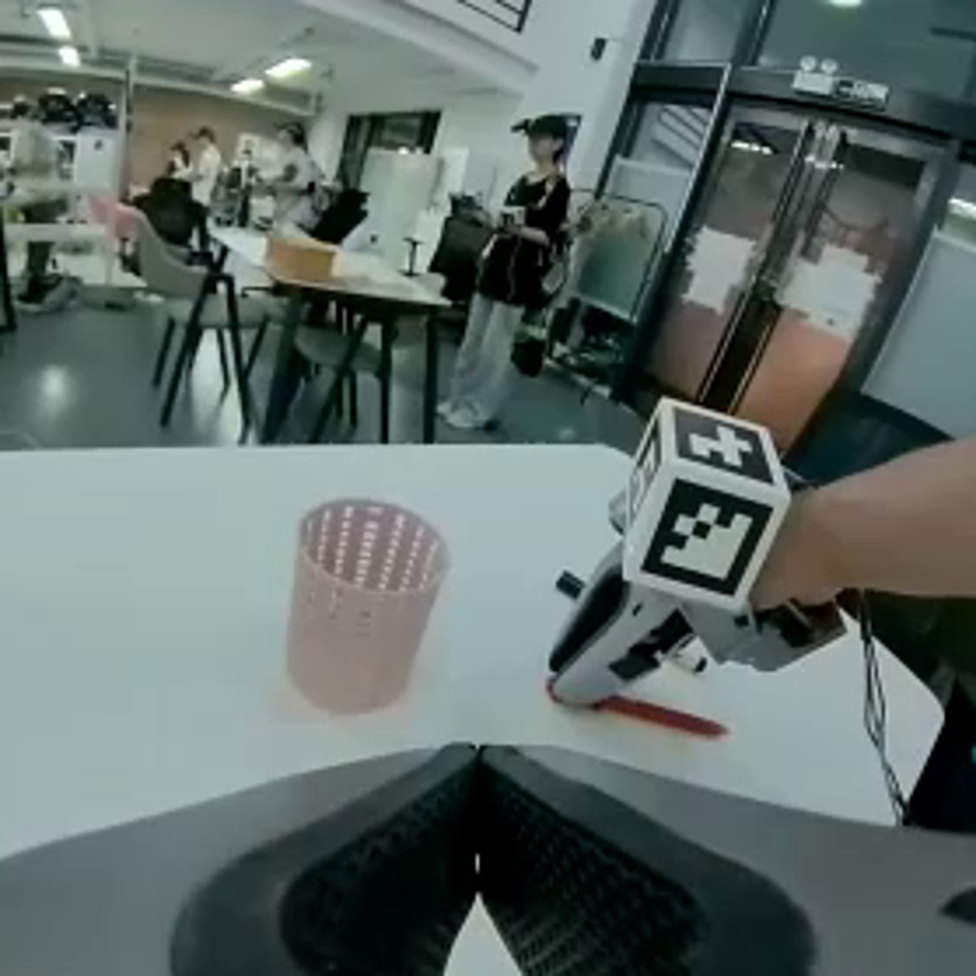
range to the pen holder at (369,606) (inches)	9.9
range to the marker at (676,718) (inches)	13.9
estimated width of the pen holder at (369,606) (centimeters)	7.1
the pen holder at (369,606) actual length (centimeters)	12.3
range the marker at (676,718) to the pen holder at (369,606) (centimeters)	25.0
